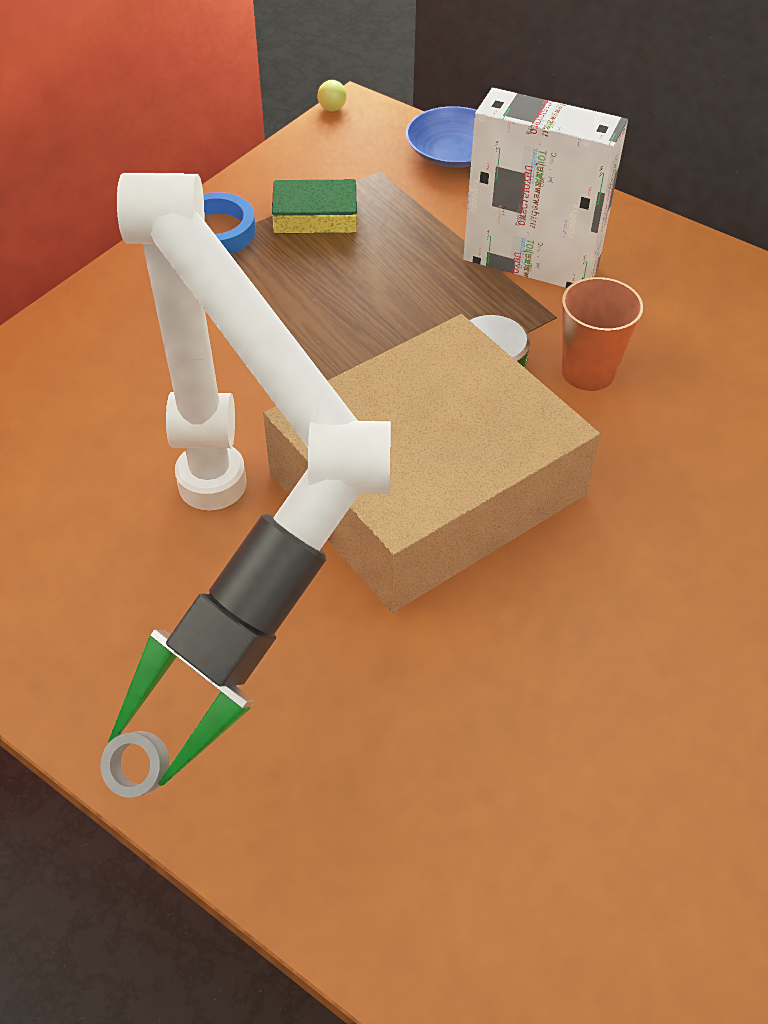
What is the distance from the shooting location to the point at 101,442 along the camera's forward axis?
120.7 centimetres

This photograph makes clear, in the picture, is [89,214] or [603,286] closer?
[603,286]

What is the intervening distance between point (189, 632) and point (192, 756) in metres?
0.09

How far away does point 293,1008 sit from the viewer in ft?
5.48

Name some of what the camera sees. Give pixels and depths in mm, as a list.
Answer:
- ball [332,95]: 1591 mm

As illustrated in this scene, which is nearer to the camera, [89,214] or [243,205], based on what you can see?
[243,205]

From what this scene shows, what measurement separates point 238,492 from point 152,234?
1.120ft

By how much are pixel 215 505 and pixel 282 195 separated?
50.4cm

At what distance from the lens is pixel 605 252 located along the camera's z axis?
1422 mm

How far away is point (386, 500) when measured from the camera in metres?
1.03

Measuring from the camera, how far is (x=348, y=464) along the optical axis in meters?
0.79

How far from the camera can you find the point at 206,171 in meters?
1.81

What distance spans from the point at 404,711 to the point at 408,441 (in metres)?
0.26

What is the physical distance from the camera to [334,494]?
80.1 cm

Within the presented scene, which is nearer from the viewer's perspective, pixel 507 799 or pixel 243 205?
pixel 507 799

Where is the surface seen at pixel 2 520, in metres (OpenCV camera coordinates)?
(-0.395, 0.009, 1.137)

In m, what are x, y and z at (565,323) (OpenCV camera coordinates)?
(0.199, -0.207, 1.207)

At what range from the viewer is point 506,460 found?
1067 millimetres
